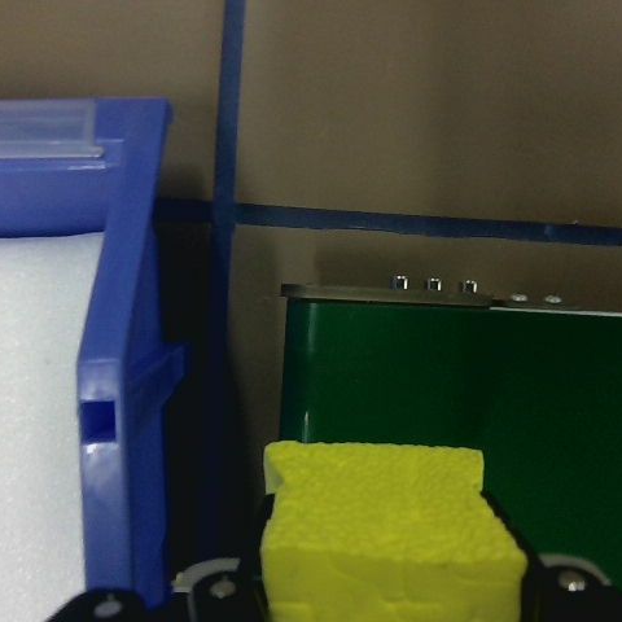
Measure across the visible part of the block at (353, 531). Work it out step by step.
Actual size ≈ 5.1 cm
Endpoints: (263, 531), (508, 531)
Apparent size = 508 - 263 = 245 px
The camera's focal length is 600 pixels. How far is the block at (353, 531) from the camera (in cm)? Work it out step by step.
Distance from the camera = focal length × actual size / apparent size = 600 × 5.1 / 245 = 12.5 cm
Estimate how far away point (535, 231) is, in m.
0.306
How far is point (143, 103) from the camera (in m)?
0.239
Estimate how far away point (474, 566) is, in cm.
11.4
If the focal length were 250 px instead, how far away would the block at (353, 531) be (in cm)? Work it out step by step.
Distance from the camera = focal length × actual size / apparent size = 250 × 5.1 / 245 = 5.2 cm
